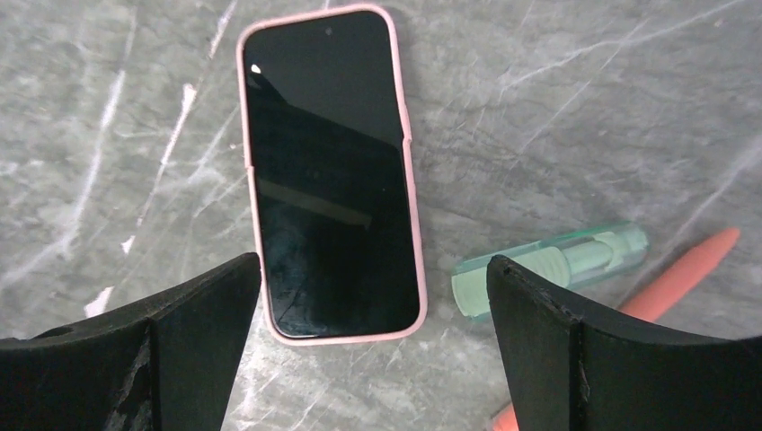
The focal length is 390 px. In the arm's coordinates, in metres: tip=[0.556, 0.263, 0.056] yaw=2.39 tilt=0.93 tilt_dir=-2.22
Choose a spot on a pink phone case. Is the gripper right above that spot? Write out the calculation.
Pink phone case: pixel (297, 341)
Spot straight below the gripper: (382, 258)
Offset right in the picture ≈ -0.040 m
Offset up in the picture ≈ -0.038 m
Picture right, in the arm's axes = (cos(yaw), sin(yaw)) = (cos(2.39), sin(2.39)) = (-0.731, 0.683)
Picture up, in the arm's axes = (-sin(yaw), cos(yaw)) = (-0.683, -0.731)
Move = offset right × picture right + offset up × picture up = -0.040 × (-0.731, 0.683) + (-0.038) × (-0.683, -0.731) = (0.055, 0.000) m
New position = tip + move = (0.556, 0.263) + (0.055, 0.000) = (0.611, 0.263) m
Distance to move = √(0.055² + 0.000²) = 0.055 m
Lined up (within 0.02 m)? 0.055 ≥ 0.02, so no
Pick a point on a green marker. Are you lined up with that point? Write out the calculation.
Green marker: pixel (575, 259)
Spot straight below the gripper: (382, 258)
Offset right in the picture ≈ 0.082 m
Offset up in the picture ≈ 0.000 m
Picture right, in the arm's axes = (cos(yaw), sin(yaw)) = (cos(2.39), sin(2.39)) = (-0.731, 0.683)
Picture up, in the arm's axes = (-sin(yaw), cos(yaw)) = (-0.683, -0.731)
Move = offset right × picture right + offset up × picture up = 0.082 × (-0.731, 0.683) + 0.000 × (-0.683, -0.731) = (-0.060, 0.056) m
New position = tip + move = (0.556, 0.263) + (-0.060, 0.056) = (0.496, 0.319) m
Distance to move = √((-0.060)² + 0.056²) = 0.082 m
Lined up (within 0.02 m)? 0.082 ≥ 0.02, so no
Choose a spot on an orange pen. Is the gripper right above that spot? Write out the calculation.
Orange pen: pixel (646, 307)
Spot straight below the gripper: (382, 258)
Offset right in the picture ≈ 0.112 m
Offset up in the picture ≈ -0.020 m
Picture right, in the arm's axes = (cos(yaw), sin(yaw)) = (cos(2.39), sin(2.39)) = (-0.731, 0.683)
Picture up, in the arm's axes = (-sin(yaw), cos(yaw)) = (-0.683, -0.731)
Move = offset right × picture right + offset up × picture up = 0.112 × (-0.731, 0.683) + (-0.020) × (-0.683, -0.731) = (-0.068, 0.091) m
New position = tip + move = (0.556, 0.263) + (-0.068, 0.091) = (0.488, 0.354) m
Distance to move = √((-0.068)² + 0.091²) = 0.114 m
Lined up (within 0.02 m)? 0.114 ≥ 0.02, so no
